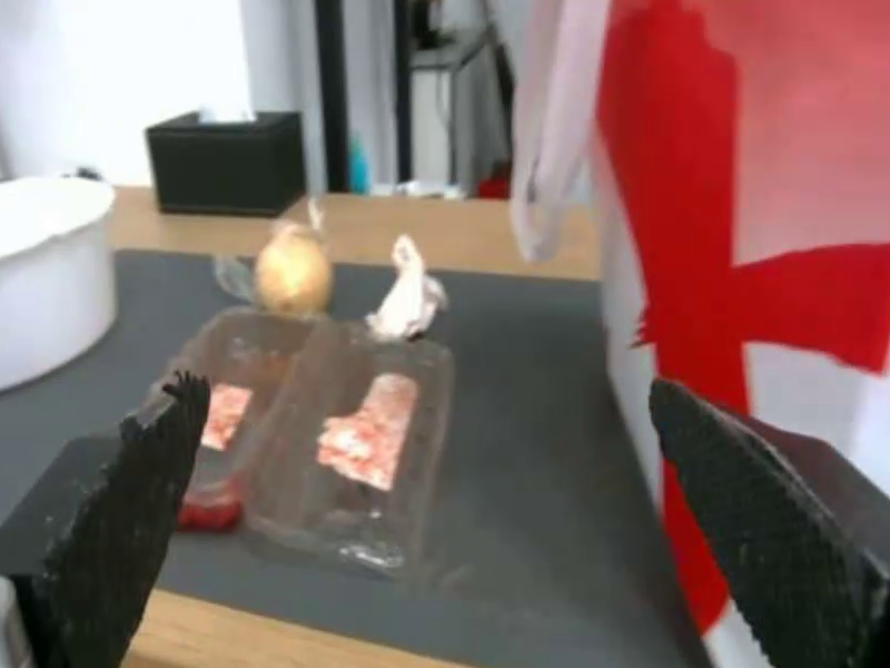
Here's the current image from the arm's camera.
Query: In the real world, how long is the black tissue box? Reply in plain English.
Result: The physical length of the black tissue box comes to roughly 225 millimetres.
Query: What's the spatial distance between the takeout bag at (748, 126) and the white napkin at (414, 298)? Reply in plain English.
Result: From the takeout bag at (748, 126) to the white napkin at (414, 298) it is 333 millimetres.
Query: Looking at this photo, is the white napkin at (414, 298) or the black tissue box farther from where the picture was taken? Reply in plain English.
Result: Between the white napkin at (414, 298) and the black tissue box, the more distant from the lens is the black tissue box.
